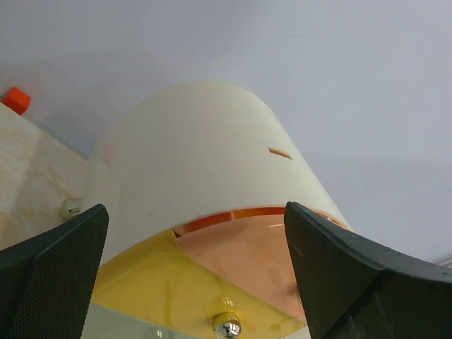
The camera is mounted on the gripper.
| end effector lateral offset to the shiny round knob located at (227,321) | Right by 2.4 cm |
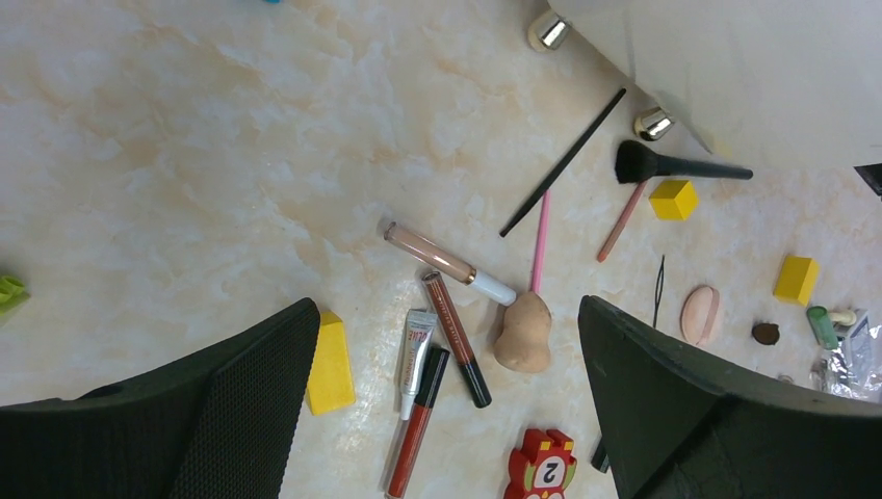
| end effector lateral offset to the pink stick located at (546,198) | Right by 7.3 cm |
